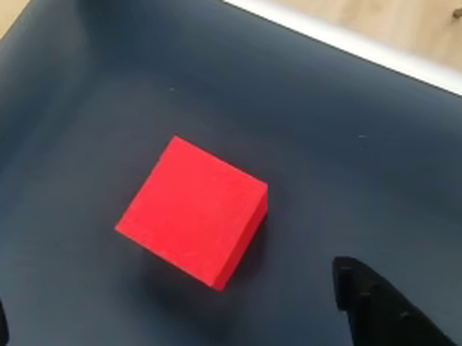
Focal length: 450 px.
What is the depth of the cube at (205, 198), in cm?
12.1
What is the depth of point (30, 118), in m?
0.164
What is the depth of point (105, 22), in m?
0.179
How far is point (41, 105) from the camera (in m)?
0.166
